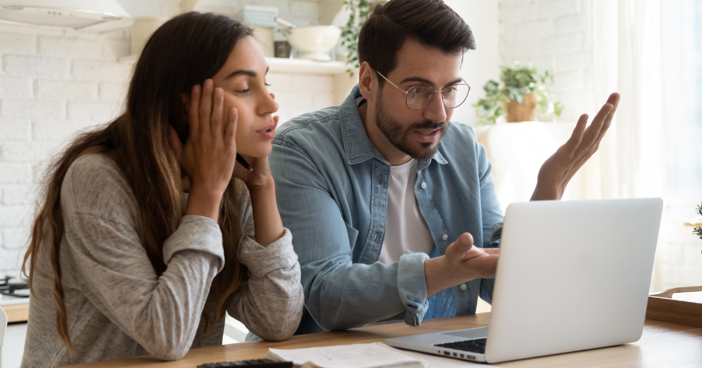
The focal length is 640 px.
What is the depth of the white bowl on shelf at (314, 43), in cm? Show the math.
Endpoints: (286, 36), (340, 36)
Actual span ~ 23.5 cm
Apparent span = 340 - 286 = 54 px
Depth = focal length * actual span / apparent span = 640 * 23.5 / 54 = 278.5 cm
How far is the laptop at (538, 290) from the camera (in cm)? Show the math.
Endpoints: (385, 341), (643, 330)
Actual span ~ 36.4 cm
Apparent span = sqrt((643 - 385)**2 + (341 - 330)**2) = 258 px
Depth = focal length * actual span / apparent span = 640 * 36.4 / 258 = 90.3 cm
